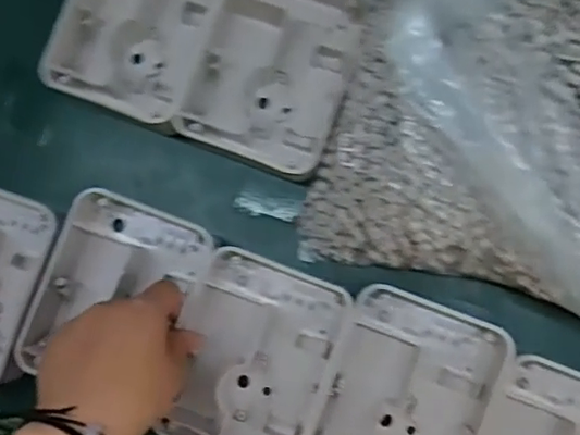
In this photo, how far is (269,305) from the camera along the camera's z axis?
0.462m

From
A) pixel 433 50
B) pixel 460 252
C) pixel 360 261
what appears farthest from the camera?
pixel 360 261

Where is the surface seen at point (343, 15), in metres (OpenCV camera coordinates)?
(0.037, -0.142, 0.476)

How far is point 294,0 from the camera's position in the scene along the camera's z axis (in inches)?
18.85

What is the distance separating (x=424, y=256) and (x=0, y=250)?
11.62 inches

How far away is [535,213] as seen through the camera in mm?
359

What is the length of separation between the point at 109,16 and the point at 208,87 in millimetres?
89

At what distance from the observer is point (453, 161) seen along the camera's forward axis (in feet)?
1.237

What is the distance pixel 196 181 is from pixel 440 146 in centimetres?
18.5

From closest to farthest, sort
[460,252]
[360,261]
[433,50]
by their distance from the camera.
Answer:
1. [433,50]
2. [460,252]
3. [360,261]

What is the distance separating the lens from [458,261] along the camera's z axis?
0.415m

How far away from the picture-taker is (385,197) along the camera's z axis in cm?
39.5

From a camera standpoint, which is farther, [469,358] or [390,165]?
[469,358]

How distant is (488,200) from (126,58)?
27.4 centimetres

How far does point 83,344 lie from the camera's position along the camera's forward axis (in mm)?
362

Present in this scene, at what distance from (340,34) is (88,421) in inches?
12.07

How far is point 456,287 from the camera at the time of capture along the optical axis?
458mm

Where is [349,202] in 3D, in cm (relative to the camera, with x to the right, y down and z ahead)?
(3.7, -0.9, 42.0)

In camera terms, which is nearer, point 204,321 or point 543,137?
point 543,137

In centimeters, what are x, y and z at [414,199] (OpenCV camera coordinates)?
(7.2, -1.0, 39.2)

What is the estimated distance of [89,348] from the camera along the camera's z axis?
35.8 cm

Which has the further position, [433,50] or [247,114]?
[247,114]

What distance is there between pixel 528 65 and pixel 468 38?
0.037 meters
